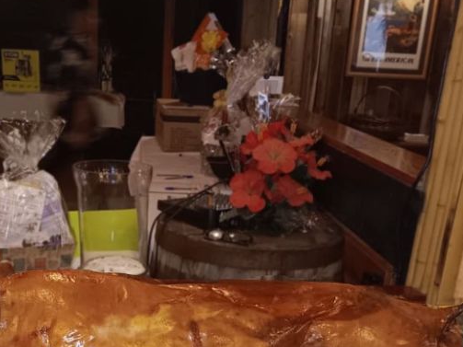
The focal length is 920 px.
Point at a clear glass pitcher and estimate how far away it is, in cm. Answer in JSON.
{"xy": [113, 214], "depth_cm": 254.4}
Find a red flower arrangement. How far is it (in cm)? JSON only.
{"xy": [276, 167], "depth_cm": 242.8}
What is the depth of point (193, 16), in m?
4.480
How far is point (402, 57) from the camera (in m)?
5.125
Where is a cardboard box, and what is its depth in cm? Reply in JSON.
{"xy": [179, 125], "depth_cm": 432.9}
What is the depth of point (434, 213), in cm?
231.9
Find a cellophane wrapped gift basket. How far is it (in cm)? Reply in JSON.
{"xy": [24, 197], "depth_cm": 236.5}
